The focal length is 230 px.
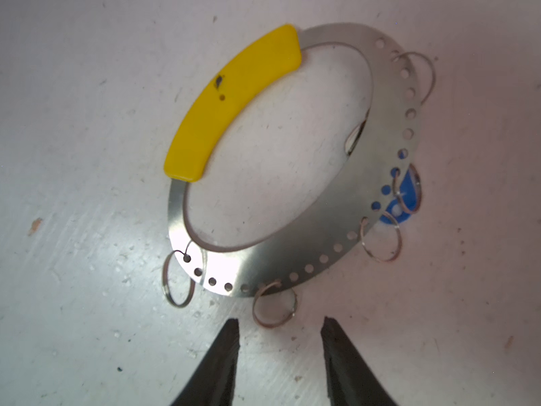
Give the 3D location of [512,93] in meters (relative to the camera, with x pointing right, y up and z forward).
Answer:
(0.119, 0.051, 0.107)

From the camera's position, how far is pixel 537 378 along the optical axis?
0.386ft

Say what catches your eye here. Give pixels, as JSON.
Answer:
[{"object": "keyring", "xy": [275, 306]}]

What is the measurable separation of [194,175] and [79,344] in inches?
3.89

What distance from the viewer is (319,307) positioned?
0.376 feet

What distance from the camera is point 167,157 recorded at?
107mm

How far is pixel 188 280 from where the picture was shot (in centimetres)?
11.4

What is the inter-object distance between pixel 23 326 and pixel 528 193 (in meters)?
0.260

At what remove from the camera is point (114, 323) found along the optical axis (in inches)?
4.55

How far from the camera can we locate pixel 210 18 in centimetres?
10.5

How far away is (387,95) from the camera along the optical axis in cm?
10.7

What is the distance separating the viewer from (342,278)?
114 mm

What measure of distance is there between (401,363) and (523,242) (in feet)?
0.283

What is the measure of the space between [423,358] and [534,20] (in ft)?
0.543

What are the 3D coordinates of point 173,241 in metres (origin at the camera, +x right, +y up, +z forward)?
(-0.047, -0.018, 0.112)
